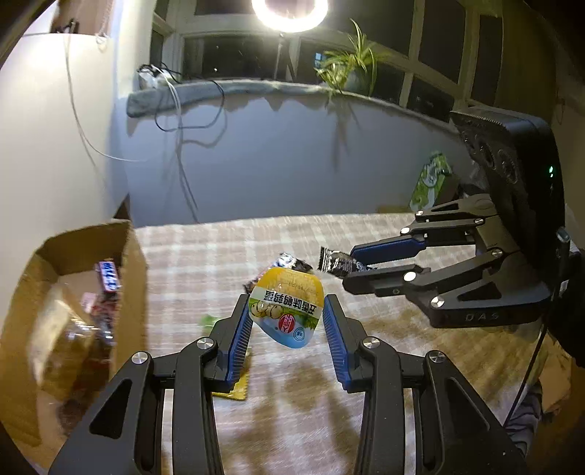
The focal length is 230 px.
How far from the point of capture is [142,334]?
0.168 m

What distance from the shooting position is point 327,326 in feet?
0.348

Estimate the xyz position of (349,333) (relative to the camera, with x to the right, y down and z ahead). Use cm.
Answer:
(2.5, 3.8, 8.6)

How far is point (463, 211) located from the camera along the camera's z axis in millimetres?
140

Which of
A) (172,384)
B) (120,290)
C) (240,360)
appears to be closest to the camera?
(172,384)

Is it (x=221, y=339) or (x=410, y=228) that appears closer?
(x=221, y=339)

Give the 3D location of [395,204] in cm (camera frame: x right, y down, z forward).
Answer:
(47.4, -17.3, 91.6)

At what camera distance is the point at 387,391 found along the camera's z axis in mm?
53

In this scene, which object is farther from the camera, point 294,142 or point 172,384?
point 294,142

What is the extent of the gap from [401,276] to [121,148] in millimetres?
755

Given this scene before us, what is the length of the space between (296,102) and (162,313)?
2.063 feet

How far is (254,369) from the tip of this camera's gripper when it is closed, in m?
0.090

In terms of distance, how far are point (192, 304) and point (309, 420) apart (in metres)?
0.157

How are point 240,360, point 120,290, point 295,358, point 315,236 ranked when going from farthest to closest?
1. point 315,236
2. point 295,358
3. point 120,290
4. point 240,360

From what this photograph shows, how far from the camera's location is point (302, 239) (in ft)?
1.022

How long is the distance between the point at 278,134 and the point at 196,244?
1.587 ft

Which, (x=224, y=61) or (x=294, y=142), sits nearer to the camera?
(x=294, y=142)

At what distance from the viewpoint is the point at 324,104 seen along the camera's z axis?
586 millimetres

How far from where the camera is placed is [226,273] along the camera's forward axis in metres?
0.249

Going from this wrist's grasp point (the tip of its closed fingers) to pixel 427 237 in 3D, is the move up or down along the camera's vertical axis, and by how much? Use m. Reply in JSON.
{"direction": "up", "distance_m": 0.039}

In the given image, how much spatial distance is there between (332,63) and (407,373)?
762 mm

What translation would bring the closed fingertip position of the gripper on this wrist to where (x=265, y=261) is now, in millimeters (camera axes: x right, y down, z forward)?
(-28, -13, 142)

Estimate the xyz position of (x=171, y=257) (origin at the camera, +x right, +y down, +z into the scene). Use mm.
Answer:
(-146, 18, 254)

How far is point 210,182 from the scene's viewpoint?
0.667 m

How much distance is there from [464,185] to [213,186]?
116.4 cm

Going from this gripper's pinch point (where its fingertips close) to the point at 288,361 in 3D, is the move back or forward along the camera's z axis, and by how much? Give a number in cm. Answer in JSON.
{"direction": "forward", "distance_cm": 5.1}

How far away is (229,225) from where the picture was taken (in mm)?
317
